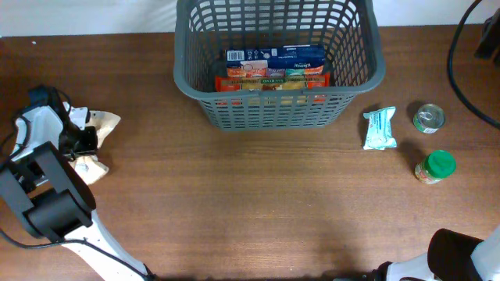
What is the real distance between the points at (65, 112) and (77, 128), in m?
0.094
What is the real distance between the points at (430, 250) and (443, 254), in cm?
4.1
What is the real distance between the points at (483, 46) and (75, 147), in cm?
81.7
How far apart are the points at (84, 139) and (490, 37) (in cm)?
82.0
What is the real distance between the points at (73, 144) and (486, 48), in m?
0.807
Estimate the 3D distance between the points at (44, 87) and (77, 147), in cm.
15.1
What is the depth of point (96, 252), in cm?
58.9
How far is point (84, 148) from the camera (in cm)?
85.6
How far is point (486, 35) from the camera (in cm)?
47.7
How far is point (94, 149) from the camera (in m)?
0.857
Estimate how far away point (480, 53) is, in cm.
49.4
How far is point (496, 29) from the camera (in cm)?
46.9
